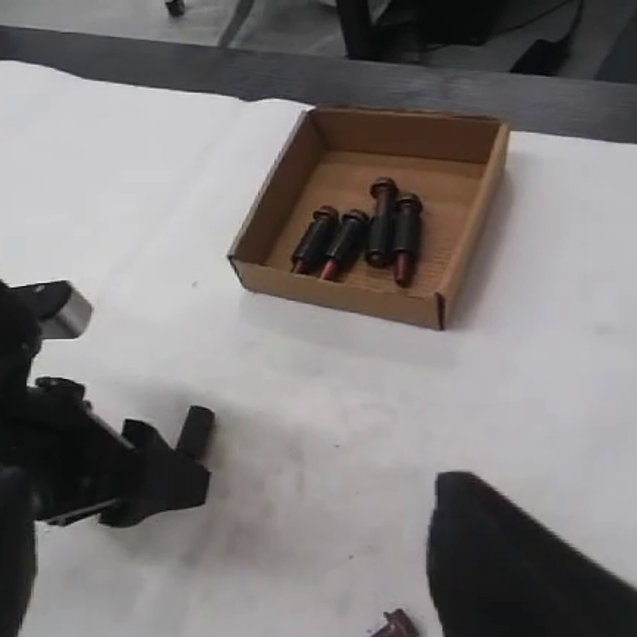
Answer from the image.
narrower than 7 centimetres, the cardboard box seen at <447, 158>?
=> No.
